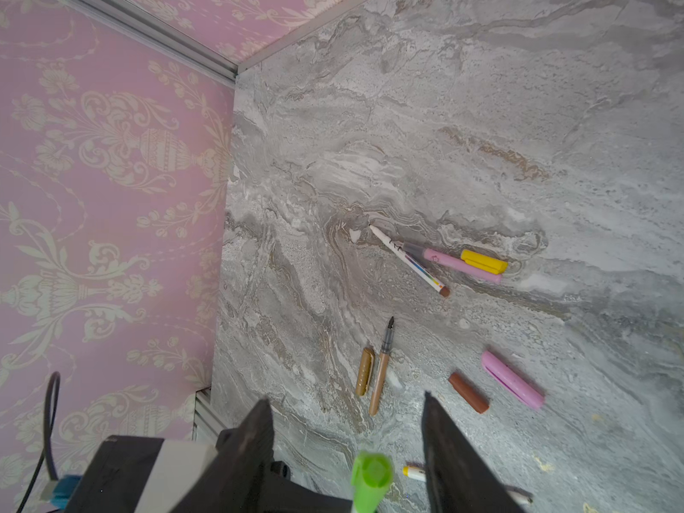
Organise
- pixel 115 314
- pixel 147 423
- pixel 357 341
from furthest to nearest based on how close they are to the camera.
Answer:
pixel 147 423 > pixel 115 314 > pixel 357 341

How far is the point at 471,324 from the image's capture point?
0.302m

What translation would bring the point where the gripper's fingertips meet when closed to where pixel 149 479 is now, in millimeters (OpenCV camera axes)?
(-77, 35, 22)

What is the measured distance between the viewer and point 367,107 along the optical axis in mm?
398

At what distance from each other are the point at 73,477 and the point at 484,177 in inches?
13.96

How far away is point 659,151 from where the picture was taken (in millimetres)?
215

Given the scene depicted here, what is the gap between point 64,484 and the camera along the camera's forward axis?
0.410ft

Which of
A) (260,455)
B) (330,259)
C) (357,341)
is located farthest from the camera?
(330,259)

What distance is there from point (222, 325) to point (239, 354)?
8.6 cm

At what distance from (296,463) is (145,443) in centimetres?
42.0

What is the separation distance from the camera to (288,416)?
48.8 cm

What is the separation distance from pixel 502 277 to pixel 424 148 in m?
0.163

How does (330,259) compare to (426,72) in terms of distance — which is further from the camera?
(330,259)

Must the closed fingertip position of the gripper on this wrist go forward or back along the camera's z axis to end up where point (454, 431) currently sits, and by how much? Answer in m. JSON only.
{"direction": "back", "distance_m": 0.017}

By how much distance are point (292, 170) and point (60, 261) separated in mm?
435

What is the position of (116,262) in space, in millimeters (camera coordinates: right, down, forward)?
(-443, 10, 571)

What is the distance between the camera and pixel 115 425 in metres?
0.601

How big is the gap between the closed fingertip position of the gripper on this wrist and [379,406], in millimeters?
311

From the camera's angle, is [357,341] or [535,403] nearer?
[535,403]

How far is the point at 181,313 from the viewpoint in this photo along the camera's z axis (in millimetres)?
672

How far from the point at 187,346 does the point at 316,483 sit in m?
0.430

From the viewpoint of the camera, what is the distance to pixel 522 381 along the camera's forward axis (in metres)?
0.264

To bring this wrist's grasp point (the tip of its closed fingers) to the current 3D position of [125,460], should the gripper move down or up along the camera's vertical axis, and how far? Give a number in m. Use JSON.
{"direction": "down", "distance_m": 0.030}

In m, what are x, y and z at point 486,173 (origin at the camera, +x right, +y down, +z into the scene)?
(0.150, -0.081, 0.296)

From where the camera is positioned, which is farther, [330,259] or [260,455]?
[330,259]

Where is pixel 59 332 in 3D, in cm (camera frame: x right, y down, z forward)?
(-50.3, 12.6, 52.0)

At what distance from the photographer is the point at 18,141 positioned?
1.502 ft
